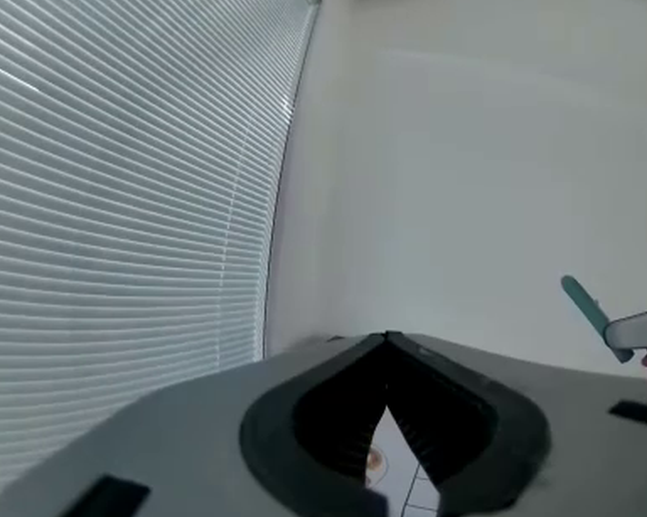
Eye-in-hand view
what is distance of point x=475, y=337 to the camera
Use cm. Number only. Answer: 76.4
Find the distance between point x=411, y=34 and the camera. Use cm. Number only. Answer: 91.6
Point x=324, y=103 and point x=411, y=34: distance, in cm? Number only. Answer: 61.6
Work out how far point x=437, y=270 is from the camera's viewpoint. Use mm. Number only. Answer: 841
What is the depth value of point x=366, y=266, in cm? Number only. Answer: 97.0
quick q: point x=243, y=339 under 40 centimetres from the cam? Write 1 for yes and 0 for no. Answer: 0
